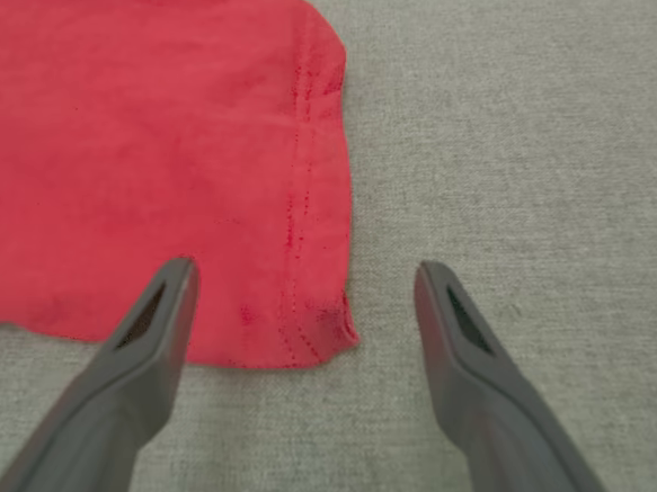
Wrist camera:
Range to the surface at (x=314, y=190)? 6.2in.
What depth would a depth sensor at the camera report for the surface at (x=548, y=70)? 8.4in.
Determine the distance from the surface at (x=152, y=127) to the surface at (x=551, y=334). 5.0in.
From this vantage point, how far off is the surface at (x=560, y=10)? 9.6in.
